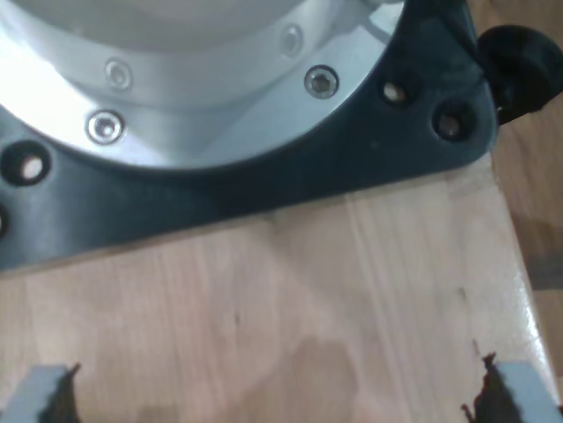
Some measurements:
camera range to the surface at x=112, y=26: 3.8 in.
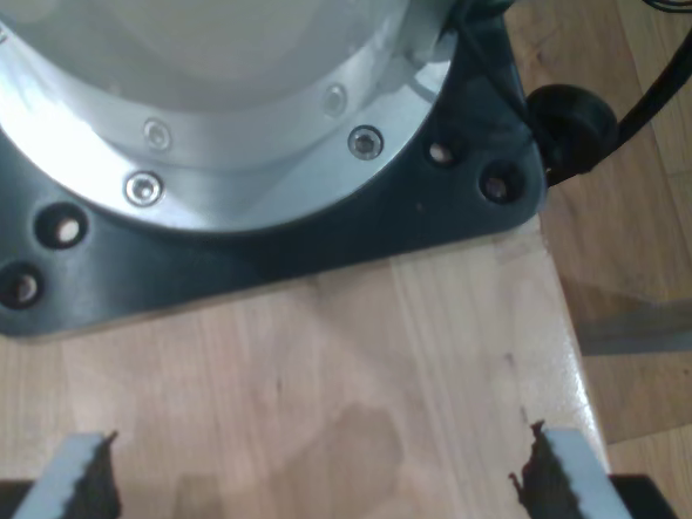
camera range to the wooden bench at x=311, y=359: 7.3 in.
